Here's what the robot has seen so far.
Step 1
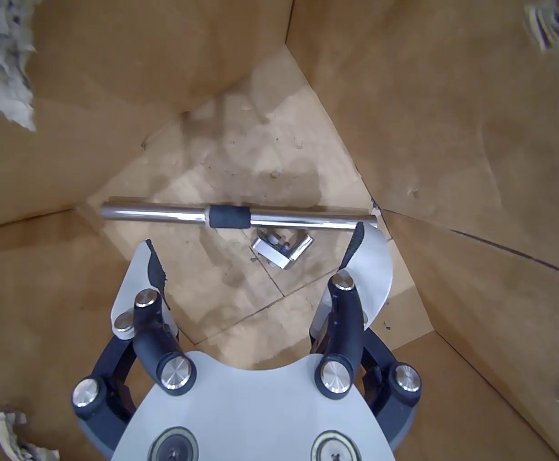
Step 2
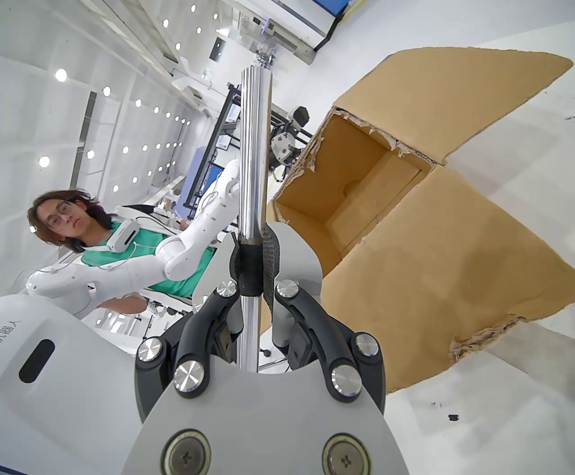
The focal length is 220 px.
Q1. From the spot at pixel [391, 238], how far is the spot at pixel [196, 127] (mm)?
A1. Straight-line distance, the spot at pixel [391, 238] to the spot at pixel [196, 127]: 6518 millimetres.

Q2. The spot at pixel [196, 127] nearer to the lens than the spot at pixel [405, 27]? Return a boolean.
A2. false

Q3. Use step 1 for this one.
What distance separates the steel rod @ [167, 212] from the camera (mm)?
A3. The photo places the steel rod @ [167, 212] at a depth of 179 millimetres.

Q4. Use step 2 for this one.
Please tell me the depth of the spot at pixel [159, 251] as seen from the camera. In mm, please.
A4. Relative to the camera, the spot at pixel [159, 251] sits at a depth of 624 millimetres.

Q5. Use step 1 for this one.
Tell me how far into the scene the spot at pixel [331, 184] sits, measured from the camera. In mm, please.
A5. The distance between the lens and the spot at pixel [331, 184] is 192 millimetres.

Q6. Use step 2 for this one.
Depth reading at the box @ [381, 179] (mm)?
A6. Along the camera's viewing axis, the box @ [381, 179] is 445 millimetres out.

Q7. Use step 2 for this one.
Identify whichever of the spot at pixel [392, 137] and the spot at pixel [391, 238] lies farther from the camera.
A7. From the camera's viewpoint, the farther of the spot at pixel [392, 137] and the spot at pixel [391, 238] is the spot at pixel [392, 137].

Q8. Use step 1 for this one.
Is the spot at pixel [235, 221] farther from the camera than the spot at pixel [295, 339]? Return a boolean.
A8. false

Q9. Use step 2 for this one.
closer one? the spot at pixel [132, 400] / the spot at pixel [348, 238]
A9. The spot at pixel [132, 400] and the spot at pixel [348, 238] differ in depth, and the closer of them is the spot at pixel [132, 400].

